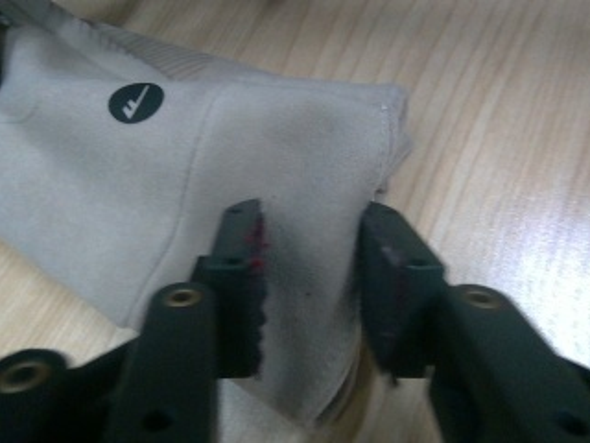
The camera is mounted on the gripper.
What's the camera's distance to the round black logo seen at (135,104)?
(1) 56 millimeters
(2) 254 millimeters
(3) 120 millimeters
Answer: (3) 120 millimeters
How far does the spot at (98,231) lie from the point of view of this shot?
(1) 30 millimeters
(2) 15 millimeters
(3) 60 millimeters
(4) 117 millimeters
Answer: (4) 117 millimeters
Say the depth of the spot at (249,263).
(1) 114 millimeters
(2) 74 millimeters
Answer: (2) 74 millimeters
